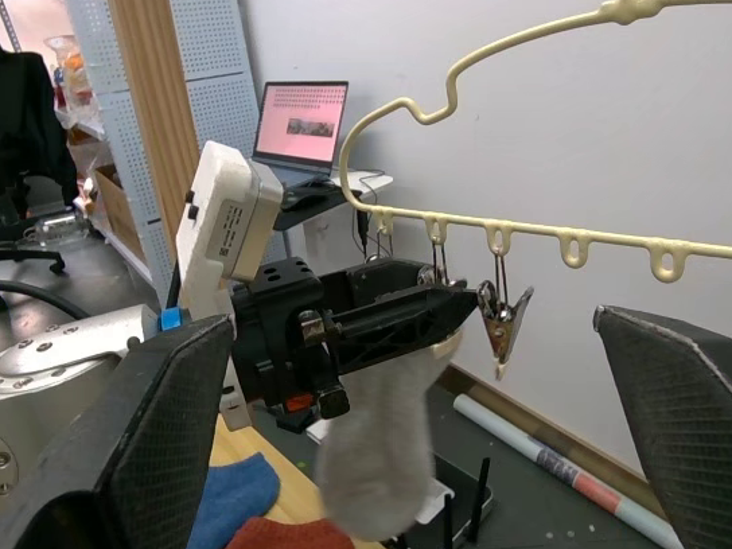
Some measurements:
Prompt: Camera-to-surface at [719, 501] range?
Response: 0.070 m

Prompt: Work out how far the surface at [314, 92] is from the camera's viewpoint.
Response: 1.339 m

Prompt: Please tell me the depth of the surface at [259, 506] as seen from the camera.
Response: 0.414 m

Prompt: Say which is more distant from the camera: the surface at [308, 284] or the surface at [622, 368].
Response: the surface at [308, 284]

